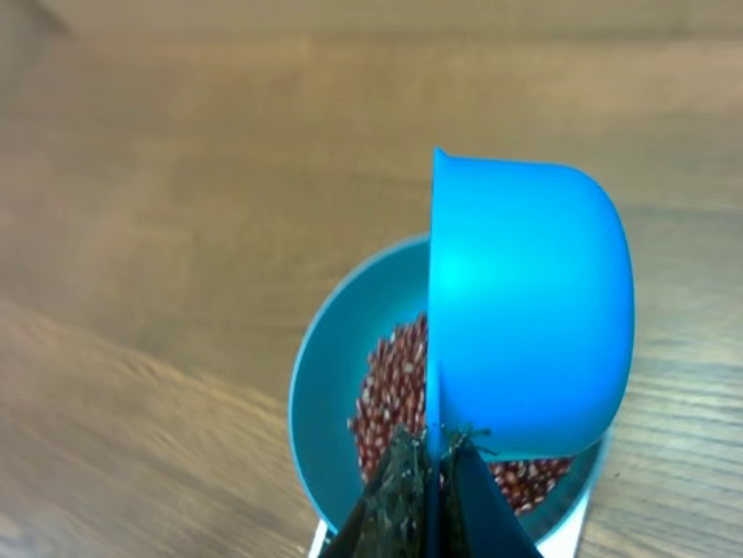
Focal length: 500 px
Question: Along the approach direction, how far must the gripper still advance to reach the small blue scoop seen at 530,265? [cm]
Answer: Still 2.7 centimeters.

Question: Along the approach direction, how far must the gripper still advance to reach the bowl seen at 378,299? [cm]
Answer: Still 19.9 centimeters.

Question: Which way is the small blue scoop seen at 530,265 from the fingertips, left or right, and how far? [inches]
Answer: It comes to 0.7 inches to the right.

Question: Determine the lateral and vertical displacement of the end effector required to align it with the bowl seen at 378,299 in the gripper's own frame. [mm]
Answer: You'd move 41 millimeters to the left and 68 millimeters down.

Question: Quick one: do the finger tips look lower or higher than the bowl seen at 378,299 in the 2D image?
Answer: The finger tips are lower in the 2D image.

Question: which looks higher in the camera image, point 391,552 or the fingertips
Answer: In the camera image, the fingertips appear higher than point 391,552.

